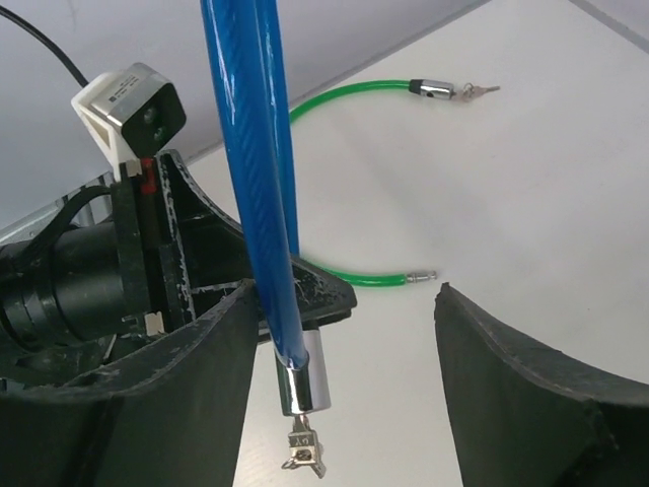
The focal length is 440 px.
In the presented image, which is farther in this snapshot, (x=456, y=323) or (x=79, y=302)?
(x=79, y=302)

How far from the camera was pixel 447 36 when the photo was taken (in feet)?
2.074

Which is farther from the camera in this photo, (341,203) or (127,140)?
(341,203)

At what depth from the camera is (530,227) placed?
0.467 m

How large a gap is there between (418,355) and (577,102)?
375mm

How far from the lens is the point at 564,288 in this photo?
1.406 feet

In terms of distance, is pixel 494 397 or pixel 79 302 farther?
pixel 79 302

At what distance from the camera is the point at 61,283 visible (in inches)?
8.10

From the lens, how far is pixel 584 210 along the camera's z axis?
0.460 meters

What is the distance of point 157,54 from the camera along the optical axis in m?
0.569

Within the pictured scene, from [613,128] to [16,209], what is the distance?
809 mm

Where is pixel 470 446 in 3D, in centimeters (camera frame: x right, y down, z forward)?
(3.5, 4.9, 10.4)

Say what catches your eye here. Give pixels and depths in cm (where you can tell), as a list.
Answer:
- small key [304, 451]: 21.6 cm
- blue cable [254, 152]
- chrome barrel [302, 377]: 21.3 cm

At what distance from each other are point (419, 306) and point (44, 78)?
51.3 cm

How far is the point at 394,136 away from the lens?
22.47 inches

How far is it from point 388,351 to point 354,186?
212 millimetres

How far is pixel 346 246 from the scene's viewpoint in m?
0.515

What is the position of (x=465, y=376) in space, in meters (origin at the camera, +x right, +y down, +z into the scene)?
(0.035, 0.033, 0.107)
